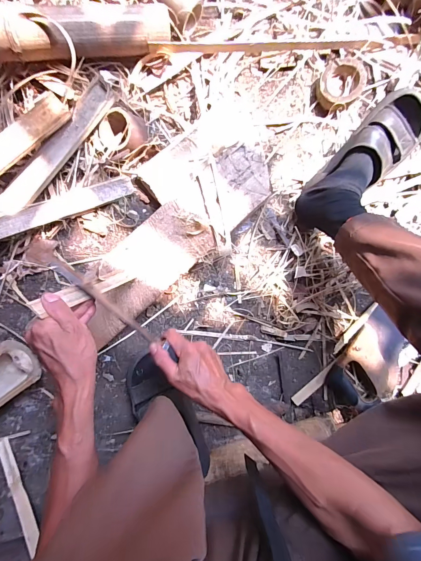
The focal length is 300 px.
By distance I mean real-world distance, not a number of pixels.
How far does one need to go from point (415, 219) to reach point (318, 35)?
421 mm

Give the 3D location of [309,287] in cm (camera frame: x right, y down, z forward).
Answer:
(20.3, 1.4, 62.1)

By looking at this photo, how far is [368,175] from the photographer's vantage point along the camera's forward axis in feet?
1.73

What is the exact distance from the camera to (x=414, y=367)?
628mm

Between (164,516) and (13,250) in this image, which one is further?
(13,250)

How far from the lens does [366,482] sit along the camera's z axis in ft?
1.07

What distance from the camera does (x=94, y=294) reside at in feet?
1.42

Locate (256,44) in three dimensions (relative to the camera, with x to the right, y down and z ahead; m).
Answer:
(0.092, -0.474, 0.609)

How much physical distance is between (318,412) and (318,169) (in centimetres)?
50.4

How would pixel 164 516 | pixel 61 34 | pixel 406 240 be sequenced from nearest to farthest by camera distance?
pixel 164 516
pixel 406 240
pixel 61 34

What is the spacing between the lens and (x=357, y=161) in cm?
52.6

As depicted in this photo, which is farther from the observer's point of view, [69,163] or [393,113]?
[69,163]

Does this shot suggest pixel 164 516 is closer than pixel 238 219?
Yes

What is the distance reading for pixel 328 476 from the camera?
0.34 meters

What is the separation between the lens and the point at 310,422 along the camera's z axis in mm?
595

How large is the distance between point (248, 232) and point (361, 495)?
449 mm

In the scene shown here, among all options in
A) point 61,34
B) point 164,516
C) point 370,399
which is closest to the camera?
point 164,516

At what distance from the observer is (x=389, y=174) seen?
0.61 metres

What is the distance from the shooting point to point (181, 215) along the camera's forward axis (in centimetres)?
55.4

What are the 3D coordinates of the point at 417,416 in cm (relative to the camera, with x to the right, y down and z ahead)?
(25.0, 16.4, 36.6)

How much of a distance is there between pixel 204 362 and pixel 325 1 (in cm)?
73.6

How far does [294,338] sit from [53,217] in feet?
1.73

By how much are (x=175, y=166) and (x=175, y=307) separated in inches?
10.75
